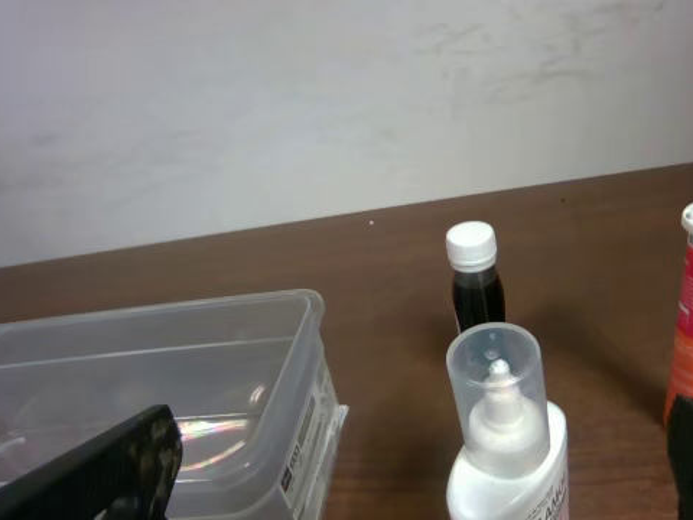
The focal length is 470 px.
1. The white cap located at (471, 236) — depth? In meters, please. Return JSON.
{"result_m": 0.287}
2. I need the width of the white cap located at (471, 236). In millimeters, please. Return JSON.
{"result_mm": 30}
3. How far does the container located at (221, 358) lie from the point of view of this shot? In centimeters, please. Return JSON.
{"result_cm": 32.1}
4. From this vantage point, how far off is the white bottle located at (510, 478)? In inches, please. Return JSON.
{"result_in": 6.4}
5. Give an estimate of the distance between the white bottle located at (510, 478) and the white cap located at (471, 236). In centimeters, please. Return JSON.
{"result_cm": 15.3}
